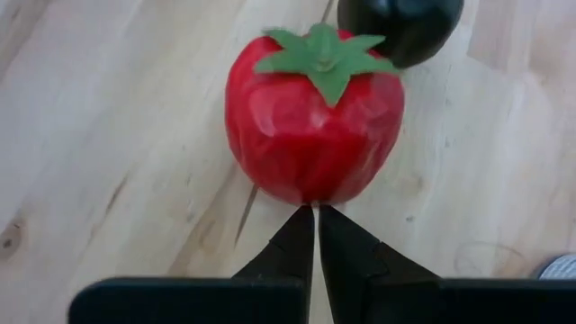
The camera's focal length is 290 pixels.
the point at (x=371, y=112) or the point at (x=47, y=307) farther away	The point at (x=47, y=307).
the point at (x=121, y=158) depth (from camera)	12.7 centimeters.
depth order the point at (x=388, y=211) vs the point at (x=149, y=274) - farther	The point at (x=388, y=211).
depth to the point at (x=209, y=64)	14.2 centimeters.
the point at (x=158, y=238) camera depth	12.4 centimeters.
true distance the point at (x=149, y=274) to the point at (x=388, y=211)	11.4 centimeters.
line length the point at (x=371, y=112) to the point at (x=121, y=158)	10.6 centimeters.
